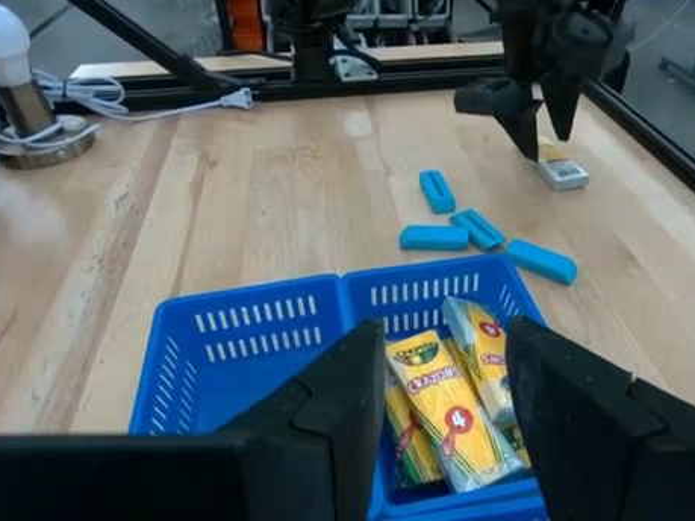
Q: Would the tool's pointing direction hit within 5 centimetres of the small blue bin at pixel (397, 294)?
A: No.
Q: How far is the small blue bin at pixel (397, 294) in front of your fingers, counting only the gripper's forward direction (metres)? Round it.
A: 0.20 metres in the pointing direction.
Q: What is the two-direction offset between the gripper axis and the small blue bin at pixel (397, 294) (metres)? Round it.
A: Move 0.01 metres to the left and 0.09 metres down.
